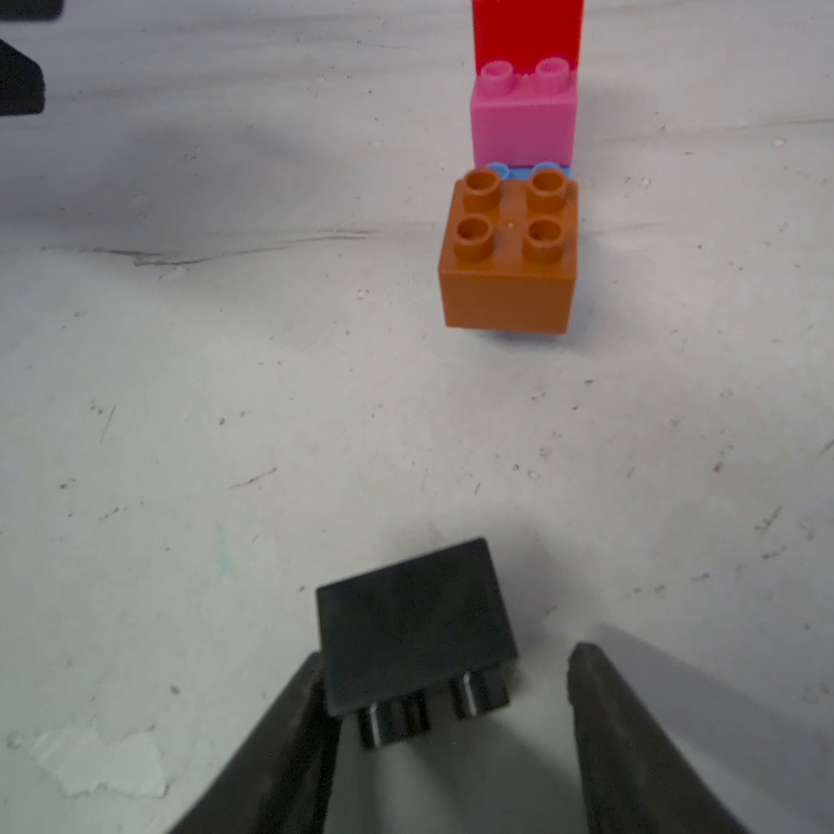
Prompt: quick check: the pink brick located at (525, 108) left or right of the tool tip
Reply in plain English.
Response: The side of the gripper that the pink brick located at (525, 108) is on is the right.

Prompt: Quick one: lateral offset from the jaws to the orange-brown brick located at (511, 233)? Reply in plain English.
Response: Seen from the wrist camera, the orange-brown brick located at (511, 233) is offset from the fingertips by 0.013 m right.

Prompt: Robot, how far forward along the gripper's pointing direction is the orange-brown brick located at (511, 233) from your fingertips? Reply in plain English.
Response: In the gripper's forward direction, the gap from the tips to the orange-brown brick located at (511, 233) measures 0.054 m.

Prompt: Measured only along the gripper's pointing direction, how far away from the fingertips is the pink brick located at (525, 108)? Reply in plain English.
Response: The axial distance from the jaws to the pink brick located at (525, 108) is 0.097 m.

